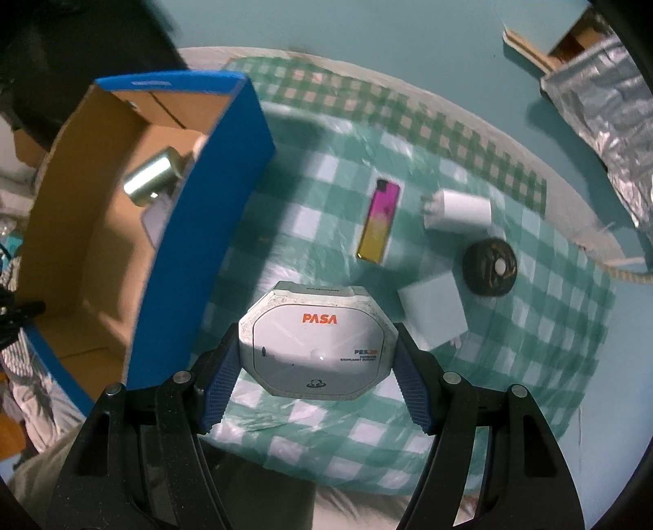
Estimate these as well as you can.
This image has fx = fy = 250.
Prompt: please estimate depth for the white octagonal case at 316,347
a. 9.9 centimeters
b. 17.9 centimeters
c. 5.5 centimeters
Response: a

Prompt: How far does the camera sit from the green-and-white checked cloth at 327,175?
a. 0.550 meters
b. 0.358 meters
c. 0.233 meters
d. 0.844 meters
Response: c

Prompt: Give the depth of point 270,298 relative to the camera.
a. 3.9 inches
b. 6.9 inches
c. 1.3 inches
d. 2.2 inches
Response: a

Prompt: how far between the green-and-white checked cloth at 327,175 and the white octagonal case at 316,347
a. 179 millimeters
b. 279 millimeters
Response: a

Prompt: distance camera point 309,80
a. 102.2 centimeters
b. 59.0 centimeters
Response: b

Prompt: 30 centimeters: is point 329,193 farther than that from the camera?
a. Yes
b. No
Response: b

